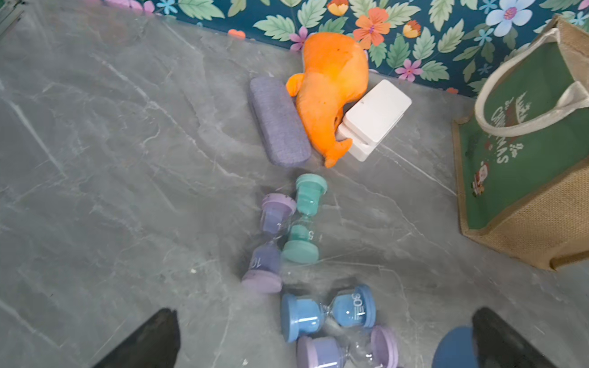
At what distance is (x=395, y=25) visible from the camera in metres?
0.54

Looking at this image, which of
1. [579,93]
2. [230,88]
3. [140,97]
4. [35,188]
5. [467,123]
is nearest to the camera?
[579,93]

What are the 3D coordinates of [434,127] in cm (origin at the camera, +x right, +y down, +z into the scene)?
(28.2, -10.7, 56.8)

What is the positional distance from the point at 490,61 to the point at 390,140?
31.2 cm

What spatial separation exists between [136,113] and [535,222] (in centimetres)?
56.6

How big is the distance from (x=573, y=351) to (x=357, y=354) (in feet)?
1.12

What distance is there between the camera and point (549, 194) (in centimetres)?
34.2

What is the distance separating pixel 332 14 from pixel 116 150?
1.334ft

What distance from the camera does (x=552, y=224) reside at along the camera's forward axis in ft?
1.22

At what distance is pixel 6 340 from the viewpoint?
30.3 cm

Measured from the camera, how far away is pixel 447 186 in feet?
1.65

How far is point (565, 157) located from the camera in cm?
31.1

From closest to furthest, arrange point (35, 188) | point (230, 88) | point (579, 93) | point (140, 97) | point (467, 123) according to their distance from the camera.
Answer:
point (579, 93)
point (35, 188)
point (140, 97)
point (230, 88)
point (467, 123)

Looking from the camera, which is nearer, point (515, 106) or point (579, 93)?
point (579, 93)

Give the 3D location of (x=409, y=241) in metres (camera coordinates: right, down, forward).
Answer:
(0.169, 0.078, 0.434)

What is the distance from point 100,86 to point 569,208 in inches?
25.31

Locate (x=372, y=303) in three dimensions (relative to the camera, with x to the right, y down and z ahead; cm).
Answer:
(8.7, 12.3, 33.8)

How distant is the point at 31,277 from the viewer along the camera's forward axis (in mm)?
327

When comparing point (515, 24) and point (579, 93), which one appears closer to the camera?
point (579, 93)

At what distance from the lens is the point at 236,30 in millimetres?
566

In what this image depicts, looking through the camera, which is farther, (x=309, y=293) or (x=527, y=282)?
(x=527, y=282)

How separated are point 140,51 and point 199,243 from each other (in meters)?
0.31

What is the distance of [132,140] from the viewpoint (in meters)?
0.41
